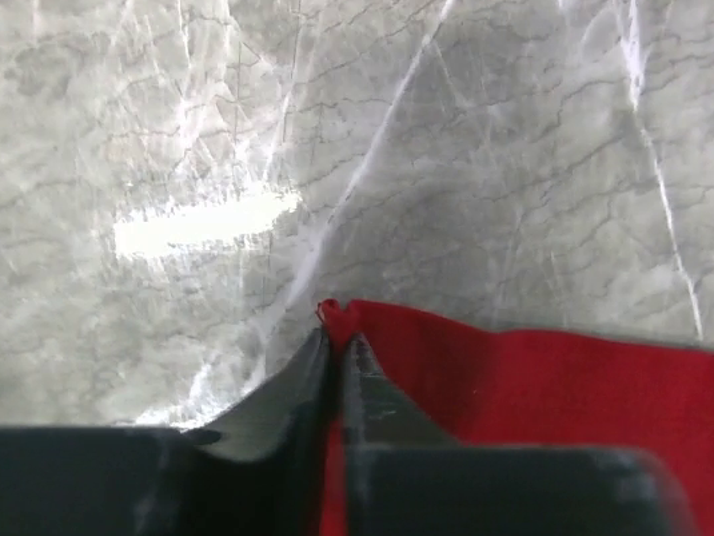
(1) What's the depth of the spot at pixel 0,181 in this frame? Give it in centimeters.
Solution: 14.2
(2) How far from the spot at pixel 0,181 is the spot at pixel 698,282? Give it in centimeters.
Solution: 20.2
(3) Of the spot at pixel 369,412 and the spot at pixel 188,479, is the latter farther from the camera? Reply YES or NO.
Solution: NO
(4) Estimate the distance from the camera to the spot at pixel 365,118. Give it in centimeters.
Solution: 14.3
